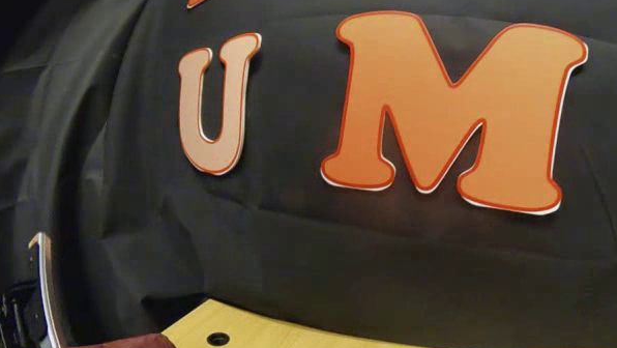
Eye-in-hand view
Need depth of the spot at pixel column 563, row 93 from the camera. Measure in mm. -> 322 millimeters
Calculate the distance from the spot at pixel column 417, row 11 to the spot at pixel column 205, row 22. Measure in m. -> 0.429 meters
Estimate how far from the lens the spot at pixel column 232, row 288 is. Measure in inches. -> 28.9 inches
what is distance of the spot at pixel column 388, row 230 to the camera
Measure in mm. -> 498 millimeters
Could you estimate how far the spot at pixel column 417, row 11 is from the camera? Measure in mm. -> 403 millimeters
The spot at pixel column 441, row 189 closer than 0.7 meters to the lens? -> yes
